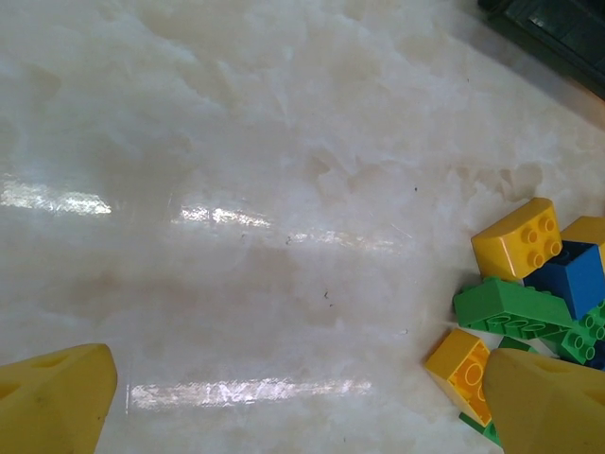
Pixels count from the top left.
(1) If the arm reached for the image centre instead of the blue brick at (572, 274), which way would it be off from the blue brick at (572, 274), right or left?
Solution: left
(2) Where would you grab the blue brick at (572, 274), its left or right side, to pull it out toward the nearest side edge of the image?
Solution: right
